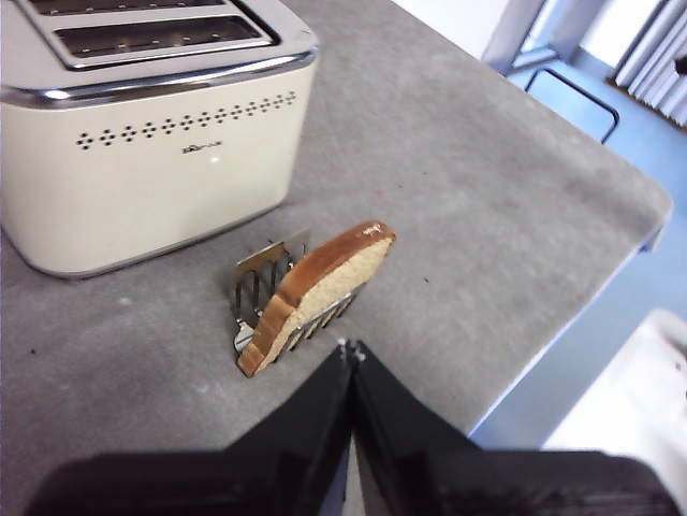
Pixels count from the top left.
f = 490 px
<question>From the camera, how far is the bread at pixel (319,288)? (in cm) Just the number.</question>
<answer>32.0</answer>
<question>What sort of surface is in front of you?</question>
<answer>A grey tabletop or counter</answer>
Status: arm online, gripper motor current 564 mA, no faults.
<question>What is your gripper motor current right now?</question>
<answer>564 mA</answer>
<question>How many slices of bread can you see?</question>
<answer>One</answer>
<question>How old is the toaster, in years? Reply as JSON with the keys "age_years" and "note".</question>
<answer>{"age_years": null, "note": "The toaster's age can't be told from the photo."}</answer>
